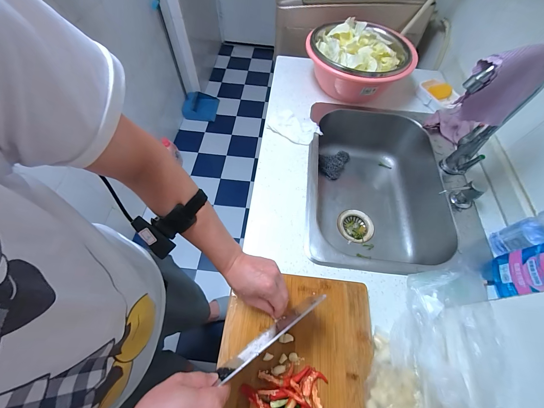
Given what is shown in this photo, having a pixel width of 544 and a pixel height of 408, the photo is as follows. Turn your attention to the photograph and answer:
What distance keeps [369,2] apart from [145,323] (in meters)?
1.157

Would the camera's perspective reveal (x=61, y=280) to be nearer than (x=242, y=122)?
Yes

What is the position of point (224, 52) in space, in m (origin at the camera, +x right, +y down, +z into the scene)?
(-0.497, -1.571, 2.465)

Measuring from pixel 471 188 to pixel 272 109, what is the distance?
55.1 cm

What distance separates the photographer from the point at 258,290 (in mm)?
367

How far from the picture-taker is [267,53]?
92.85 inches

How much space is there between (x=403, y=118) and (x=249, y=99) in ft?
5.272

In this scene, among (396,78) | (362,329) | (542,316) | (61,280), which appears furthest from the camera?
(396,78)

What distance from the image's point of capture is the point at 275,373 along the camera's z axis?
0.378 meters

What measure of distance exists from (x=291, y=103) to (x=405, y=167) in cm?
44.9

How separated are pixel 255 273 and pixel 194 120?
1.764 m

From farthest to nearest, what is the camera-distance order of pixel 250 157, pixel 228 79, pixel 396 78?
pixel 228 79, pixel 250 157, pixel 396 78

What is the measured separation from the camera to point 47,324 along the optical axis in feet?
0.727

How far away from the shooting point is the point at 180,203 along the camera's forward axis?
0.342m

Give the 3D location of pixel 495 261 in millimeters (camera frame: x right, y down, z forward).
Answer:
(468, 119, 497)

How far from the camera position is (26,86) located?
168 mm

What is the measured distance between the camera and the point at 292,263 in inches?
19.52

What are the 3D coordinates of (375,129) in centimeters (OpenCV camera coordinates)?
(34.3, -24.6, 78.6)

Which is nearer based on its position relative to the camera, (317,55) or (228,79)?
(317,55)

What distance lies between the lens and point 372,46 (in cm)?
71.9

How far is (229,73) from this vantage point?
7.336 feet

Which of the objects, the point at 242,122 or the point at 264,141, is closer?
the point at 264,141

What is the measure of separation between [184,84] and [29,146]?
6.291 feet
